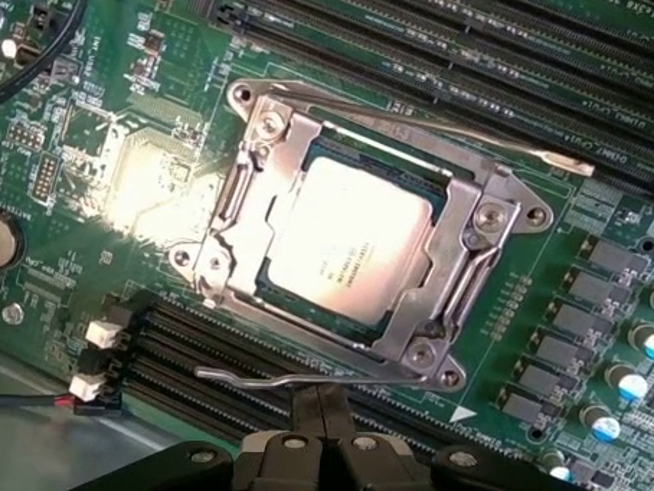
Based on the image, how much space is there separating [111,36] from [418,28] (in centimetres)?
9.4

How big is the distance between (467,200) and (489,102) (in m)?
0.028

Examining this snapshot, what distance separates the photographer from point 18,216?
188 millimetres

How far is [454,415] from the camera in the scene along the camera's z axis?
0.607 feet

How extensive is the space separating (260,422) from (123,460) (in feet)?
0.152

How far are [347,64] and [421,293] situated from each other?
70 millimetres

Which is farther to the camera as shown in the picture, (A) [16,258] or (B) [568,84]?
(A) [16,258]

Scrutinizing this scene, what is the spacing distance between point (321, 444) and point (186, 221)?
3.68 inches

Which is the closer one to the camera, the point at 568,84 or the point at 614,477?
the point at 568,84

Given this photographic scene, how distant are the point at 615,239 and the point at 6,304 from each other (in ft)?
0.661

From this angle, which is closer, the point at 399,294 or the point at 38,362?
the point at 399,294

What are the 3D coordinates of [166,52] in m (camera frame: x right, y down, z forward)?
(-0.050, -0.060, 0.172)

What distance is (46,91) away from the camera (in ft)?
0.585

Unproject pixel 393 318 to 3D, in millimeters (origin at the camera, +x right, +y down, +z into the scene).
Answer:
(20, 22, 173)

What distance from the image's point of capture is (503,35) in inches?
6.30

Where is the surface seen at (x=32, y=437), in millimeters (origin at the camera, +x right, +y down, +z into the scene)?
(-93, 61, 170)

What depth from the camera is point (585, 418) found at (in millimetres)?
178

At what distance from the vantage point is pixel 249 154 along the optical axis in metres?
0.171

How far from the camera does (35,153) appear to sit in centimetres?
18.3

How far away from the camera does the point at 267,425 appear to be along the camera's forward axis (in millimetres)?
191

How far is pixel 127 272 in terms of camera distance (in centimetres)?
18.8
